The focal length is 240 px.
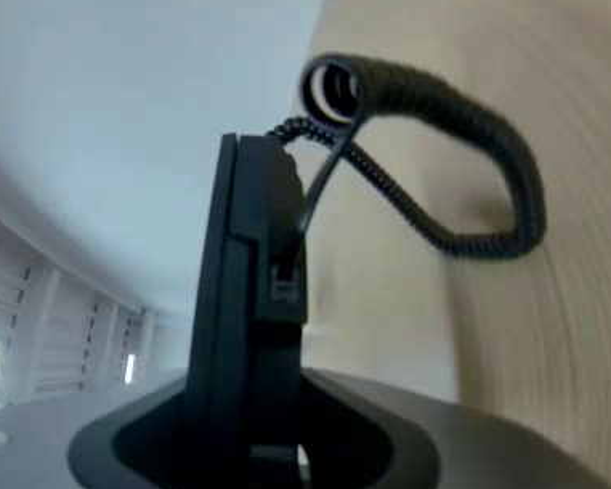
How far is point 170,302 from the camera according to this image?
3395 millimetres

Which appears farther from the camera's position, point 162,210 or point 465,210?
point 162,210

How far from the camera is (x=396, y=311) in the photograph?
0.612 feet

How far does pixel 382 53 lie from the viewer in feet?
0.784

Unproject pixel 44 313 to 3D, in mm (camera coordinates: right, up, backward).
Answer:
(-2300, -612, -1336)

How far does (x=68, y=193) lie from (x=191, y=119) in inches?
35.89

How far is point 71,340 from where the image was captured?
80.00 inches

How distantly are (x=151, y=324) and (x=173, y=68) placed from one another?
4742 mm

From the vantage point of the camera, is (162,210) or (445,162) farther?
(162,210)

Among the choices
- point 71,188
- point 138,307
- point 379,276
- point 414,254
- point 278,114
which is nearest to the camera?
point 414,254

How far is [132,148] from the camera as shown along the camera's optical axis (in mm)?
760

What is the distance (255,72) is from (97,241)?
1722mm

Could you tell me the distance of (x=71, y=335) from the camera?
2.041 meters

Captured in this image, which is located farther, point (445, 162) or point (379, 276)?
point (379, 276)

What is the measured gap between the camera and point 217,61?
550 millimetres

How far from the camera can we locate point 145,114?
649 mm

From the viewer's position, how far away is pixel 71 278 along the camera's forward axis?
2.039 metres

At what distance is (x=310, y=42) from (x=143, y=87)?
1.653 feet

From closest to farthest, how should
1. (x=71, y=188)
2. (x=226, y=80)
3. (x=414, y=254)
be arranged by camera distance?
(x=414, y=254) → (x=226, y=80) → (x=71, y=188)

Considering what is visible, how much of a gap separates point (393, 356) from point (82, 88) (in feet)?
3.345

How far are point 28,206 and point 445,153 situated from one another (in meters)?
1.954

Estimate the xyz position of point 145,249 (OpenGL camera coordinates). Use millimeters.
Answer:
(-1223, -27, -1597)

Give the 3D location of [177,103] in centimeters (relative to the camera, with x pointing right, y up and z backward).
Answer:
(-38.6, 46.0, -64.0)
